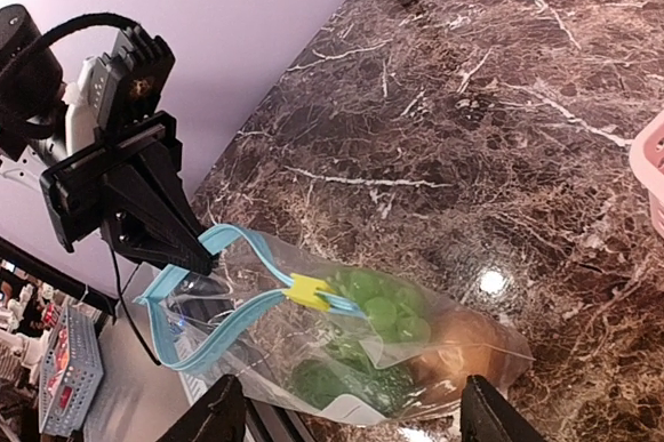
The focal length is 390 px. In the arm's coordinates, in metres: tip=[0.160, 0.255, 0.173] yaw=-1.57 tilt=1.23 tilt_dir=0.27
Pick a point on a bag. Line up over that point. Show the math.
Bag: pixel (325, 339)
Spot straight below the gripper: (520, 423)
Error right in the picture ≈ -0.051 m
Error up in the picture ≈ 0.040 m
Picture right, in the arm's axes = (cos(yaw), sin(yaw)) = (cos(-1.57), sin(-1.57)) = (0.001, -1.000)
Picture up, in the arm's axes = (-sin(yaw), cos(yaw)) = (1.000, 0.001)
Move = error right × picture right + error up × picture up = -0.051 × (0.001, -1.000) + 0.040 × (1.000, 0.001) = (0.040, 0.051) m
Goal = tip + move = (0.160, 0.255) + (0.040, 0.051) = (0.200, 0.306) m
Distance to move = √(0.040² + 0.051²) = 0.065 m
Lined up before the move (within 0.02 m)? 0.065 ≥ 0.02, so no
